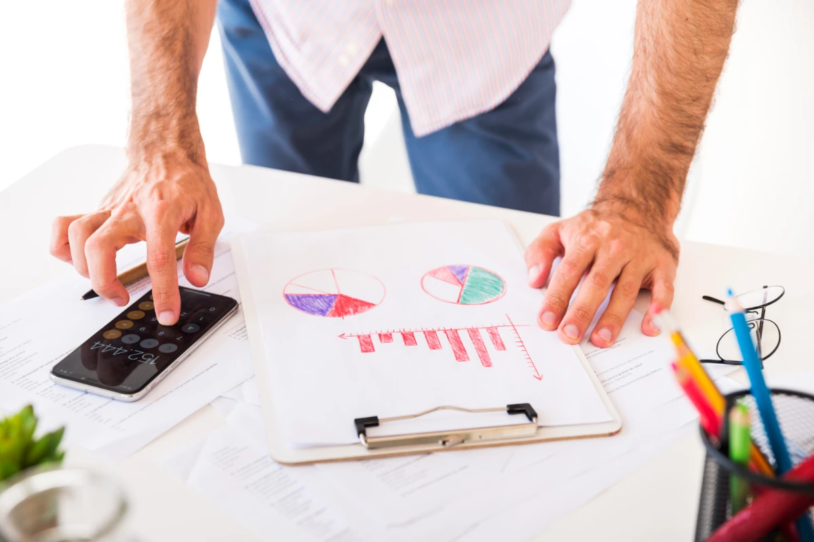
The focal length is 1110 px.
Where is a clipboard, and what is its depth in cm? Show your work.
Position in the image: (403, 440)
Edge pixels: (257, 379), (618, 431)
Span in the image = √((618 - 257)² + (431 - 379)²) = 365 px
Actual span ≈ 24.4 cm
Distance from the camera = focal length · actual span / span in the image = 1110 · 24.4 / 365 = 74.2 cm
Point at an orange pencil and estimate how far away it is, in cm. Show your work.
Position in the image: (705, 384)
Edge pixels: (656, 313), (766, 473)
Span in the image = √((766 - 656)² + (473 - 313)²) = 194 px
Actual span ≈ 10.3 cm
Distance from the camera = focal length · actual span / span in the image = 1110 · 10.3 / 194 = 58.9 cm
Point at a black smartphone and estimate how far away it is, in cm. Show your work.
Position in the image: (142, 345)
Edge pixels: (57, 383), (235, 300)
Span in the image = √((235 - 57)² + (383 - 300)²) = 196 px
Actual span ≈ 14.3 cm
Distance from the camera = focal length · actual span / span in the image = 1110 · 14.3 / 196 = 81.0 cm
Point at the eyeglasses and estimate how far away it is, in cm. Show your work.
Position in the image: (756, 326)
Edge pixels: (727, 364), (776, 286)
Span in the image = √((776 - 727)² + (364 - 286)²) = 92 px
Actual span ≈ 7.2 cm
Distance from the camera = focal length · actual span / span in the image = 1110 · 7.2 / 92 = 86.9 cm
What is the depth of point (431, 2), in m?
1.157
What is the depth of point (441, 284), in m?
0.900
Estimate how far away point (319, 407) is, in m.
0.756
